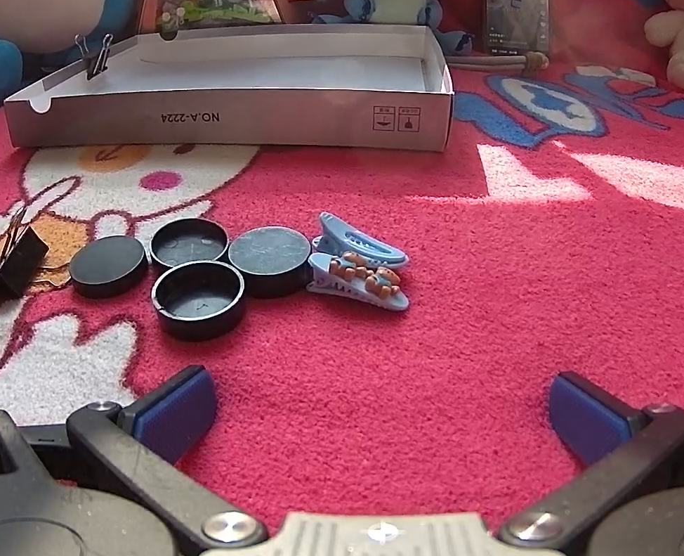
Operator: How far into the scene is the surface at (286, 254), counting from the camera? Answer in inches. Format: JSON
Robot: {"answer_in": 7.8}
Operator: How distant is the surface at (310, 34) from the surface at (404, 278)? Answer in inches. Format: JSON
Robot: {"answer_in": 13.8}
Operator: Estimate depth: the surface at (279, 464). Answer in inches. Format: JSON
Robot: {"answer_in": 5.3}
